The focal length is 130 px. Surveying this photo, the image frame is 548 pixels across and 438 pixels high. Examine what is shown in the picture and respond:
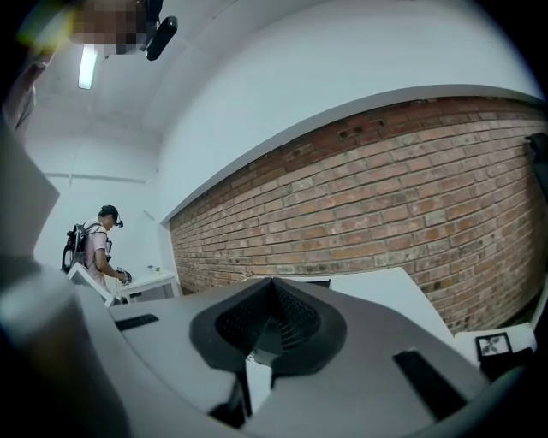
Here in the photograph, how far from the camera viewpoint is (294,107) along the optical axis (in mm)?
467

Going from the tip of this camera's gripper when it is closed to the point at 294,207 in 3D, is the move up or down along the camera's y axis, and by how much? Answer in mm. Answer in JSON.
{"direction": "up", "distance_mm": 99}

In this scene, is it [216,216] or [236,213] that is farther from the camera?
[216,216]

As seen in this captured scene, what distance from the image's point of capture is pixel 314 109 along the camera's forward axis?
424 mm

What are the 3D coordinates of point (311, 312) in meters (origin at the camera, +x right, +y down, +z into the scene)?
(0.021, 0.055, 0.062)

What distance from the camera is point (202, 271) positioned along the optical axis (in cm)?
112.4

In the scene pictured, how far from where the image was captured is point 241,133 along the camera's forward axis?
632 millimetres

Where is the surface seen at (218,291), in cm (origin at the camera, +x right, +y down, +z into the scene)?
(-3.9, 5.3, 8.0)

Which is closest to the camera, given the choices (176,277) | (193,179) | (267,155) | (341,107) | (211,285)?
(341,107)

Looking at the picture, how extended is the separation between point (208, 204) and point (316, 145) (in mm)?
924

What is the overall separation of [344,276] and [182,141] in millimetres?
1798

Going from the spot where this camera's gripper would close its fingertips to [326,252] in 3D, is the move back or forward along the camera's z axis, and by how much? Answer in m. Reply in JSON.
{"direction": "forward", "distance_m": 0.440}

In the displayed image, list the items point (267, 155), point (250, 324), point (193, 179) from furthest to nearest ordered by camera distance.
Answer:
point (193, 179) → point (267, 155) → point (250, 324)

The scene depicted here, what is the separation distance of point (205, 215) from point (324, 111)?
44.01 inches

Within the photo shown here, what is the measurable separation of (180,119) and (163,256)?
1.963 meters

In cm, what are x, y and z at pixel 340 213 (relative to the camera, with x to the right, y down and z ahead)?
(28.0, -1.4, 51.7)

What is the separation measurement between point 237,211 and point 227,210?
0.110 meters

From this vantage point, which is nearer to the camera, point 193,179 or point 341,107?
point 341,107

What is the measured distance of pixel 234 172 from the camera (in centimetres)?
85.5

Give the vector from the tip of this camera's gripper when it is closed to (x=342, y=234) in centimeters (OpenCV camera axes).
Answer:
(29.7, 2.4, 40.5)

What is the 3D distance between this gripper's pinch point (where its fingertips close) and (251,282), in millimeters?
15

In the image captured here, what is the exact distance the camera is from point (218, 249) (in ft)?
3.141

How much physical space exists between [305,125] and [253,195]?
0.471 metres

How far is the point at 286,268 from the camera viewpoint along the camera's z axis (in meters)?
0.651

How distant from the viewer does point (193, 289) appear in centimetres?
128.3

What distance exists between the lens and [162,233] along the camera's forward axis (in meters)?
1.579

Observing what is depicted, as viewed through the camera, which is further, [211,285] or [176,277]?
[176,277]
